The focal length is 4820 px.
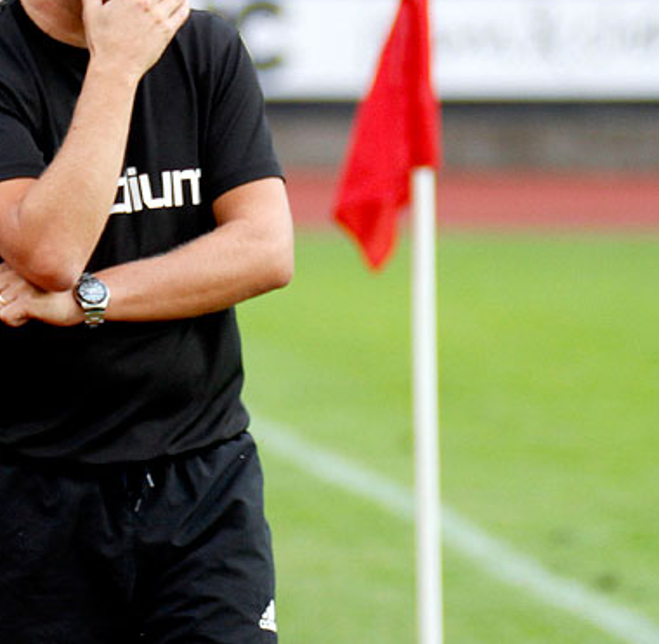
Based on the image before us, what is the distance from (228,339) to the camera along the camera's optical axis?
812cm

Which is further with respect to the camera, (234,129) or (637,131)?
(637,131)

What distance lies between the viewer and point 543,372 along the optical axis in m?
28.0

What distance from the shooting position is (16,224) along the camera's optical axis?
24.9 feet

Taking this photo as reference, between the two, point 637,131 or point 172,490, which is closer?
point 172,490

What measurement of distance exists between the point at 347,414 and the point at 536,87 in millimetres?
25981

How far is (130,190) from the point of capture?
7.86 meters

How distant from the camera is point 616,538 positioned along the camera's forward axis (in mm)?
18828

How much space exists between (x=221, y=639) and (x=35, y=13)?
1.07 m

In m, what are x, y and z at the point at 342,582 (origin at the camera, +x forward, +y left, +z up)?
(17.44, -0.05, -0.94)

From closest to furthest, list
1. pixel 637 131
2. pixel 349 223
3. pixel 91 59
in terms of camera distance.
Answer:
pixel 91 59 < pixel 349 223 < pixel 637 131

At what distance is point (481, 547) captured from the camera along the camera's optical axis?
18.6m

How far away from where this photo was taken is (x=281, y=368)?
28.4m

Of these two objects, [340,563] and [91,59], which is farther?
[340,563]

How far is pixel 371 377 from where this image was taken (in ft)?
91.7

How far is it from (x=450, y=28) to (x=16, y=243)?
4309cm

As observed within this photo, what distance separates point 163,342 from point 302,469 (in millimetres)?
14165

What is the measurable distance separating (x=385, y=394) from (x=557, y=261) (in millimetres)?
12900

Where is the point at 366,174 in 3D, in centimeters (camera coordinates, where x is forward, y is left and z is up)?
(1268, -10, 39)

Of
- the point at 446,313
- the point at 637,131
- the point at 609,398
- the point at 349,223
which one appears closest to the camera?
the point at 349,223

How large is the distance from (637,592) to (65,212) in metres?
9.64

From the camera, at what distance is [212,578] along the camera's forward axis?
7817 millimetres

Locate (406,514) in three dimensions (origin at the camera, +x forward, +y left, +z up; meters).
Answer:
(19.94, -0.32, -0.80)
